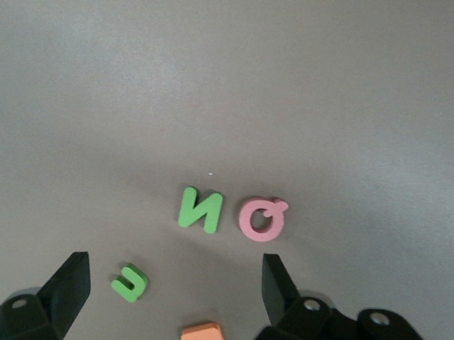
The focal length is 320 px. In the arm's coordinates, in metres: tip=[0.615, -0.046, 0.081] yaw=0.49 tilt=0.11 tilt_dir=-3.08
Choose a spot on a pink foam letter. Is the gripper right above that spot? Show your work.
Pink foam letter: pixel (262, 219)
Where the gripper would land: (193, 226)
Error right in the image: about 0.053 m
Error up in the image: about 0.007 m
Image right, in the arm's axes = (cos(yaw), sin(yaw)) = (cos(0.49), sin(0.49)) = (0.882, 0.471)
Image up, in the arm's axes = (-sin(yaw), cos(yaw)) = (-0.471, 0.882)
Move = error right * image right + error up * image up = 0.053 * (0.882, 0.471) + 0.007 * (-0.471, 0.882) = (0.043, 0.031) m
Target = tip + move = (0.615, -0.046) + (0.043, 0.031) = (0.658, -0.015) m
Distance to move = sqrt(0.043^2 + 0.031^2) = 0.053 m
Lined up (within 0.02 m)? 0.053 >= 0.02, so no
